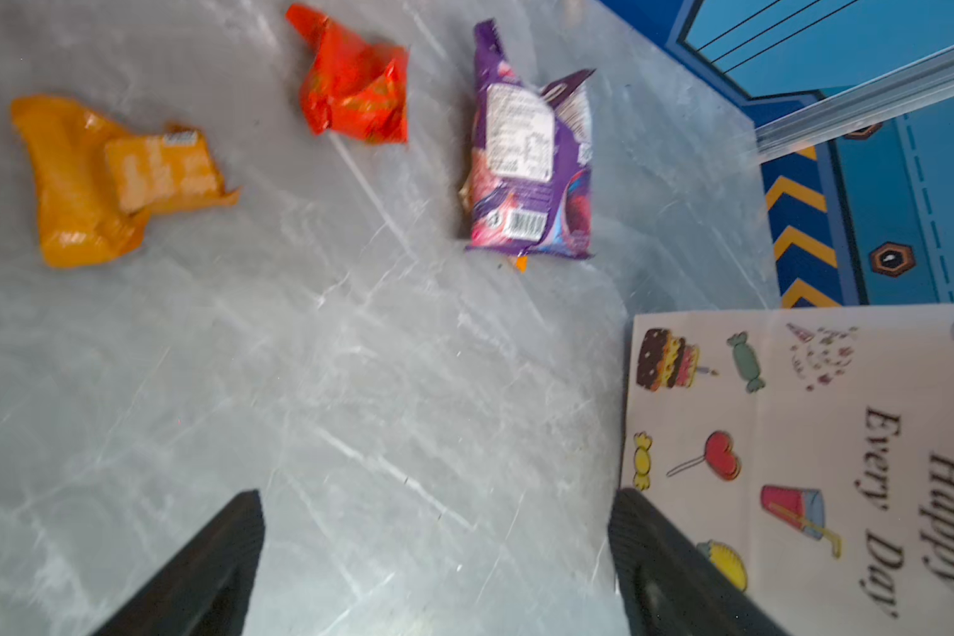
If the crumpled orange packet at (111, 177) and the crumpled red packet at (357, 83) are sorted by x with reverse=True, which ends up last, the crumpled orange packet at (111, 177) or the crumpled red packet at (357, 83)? the crumpled orange packet
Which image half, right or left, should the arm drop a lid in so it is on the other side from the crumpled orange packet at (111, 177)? right
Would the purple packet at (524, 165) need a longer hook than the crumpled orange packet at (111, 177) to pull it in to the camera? yes
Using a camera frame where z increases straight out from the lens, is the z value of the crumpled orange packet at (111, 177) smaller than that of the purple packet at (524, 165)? yes
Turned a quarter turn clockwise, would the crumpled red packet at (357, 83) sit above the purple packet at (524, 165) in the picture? yes
